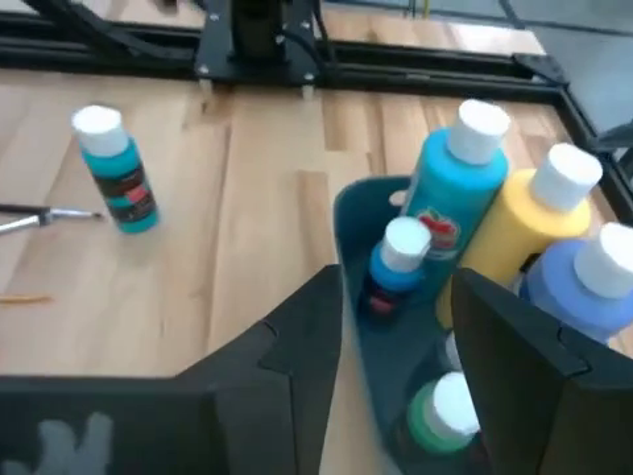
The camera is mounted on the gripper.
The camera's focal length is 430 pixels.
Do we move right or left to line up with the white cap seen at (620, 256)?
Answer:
Right
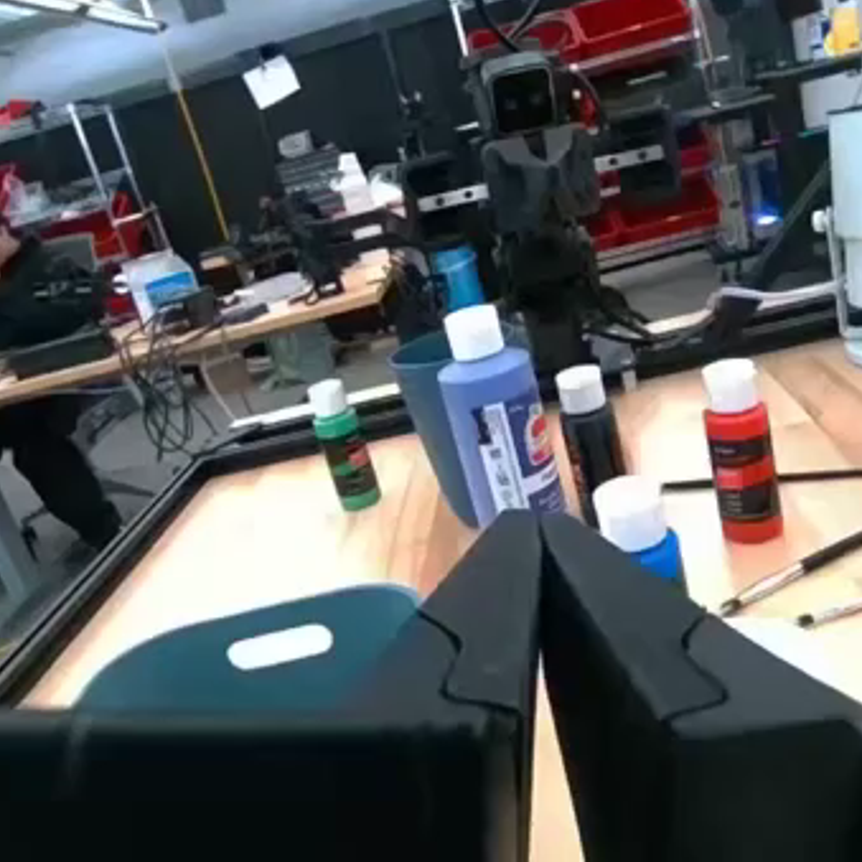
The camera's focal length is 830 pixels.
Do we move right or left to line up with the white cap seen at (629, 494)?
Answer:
Right
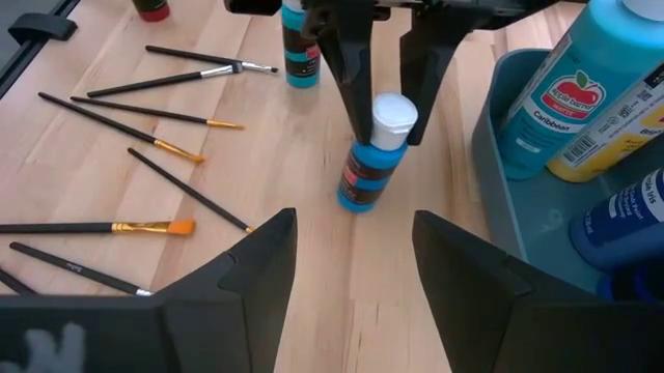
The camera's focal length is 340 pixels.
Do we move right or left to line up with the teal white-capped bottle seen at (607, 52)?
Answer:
Right
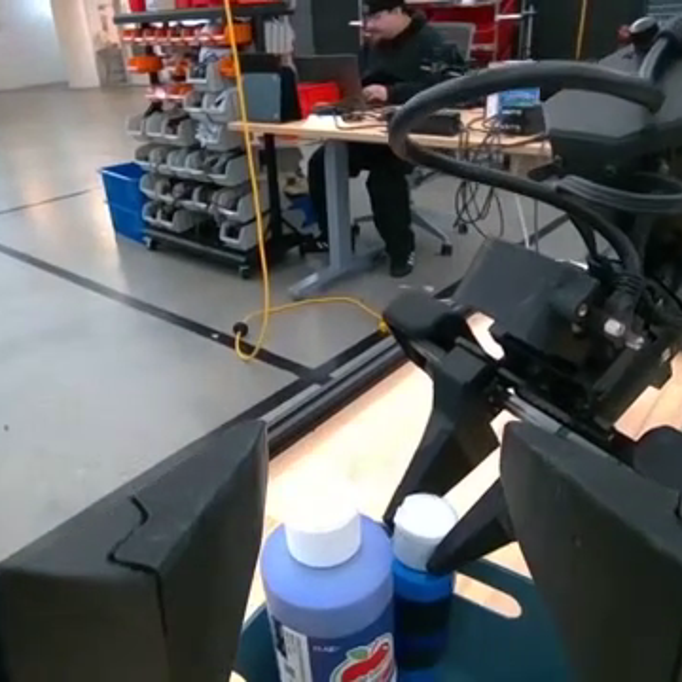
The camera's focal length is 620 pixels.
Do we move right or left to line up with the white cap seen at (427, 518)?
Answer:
Right
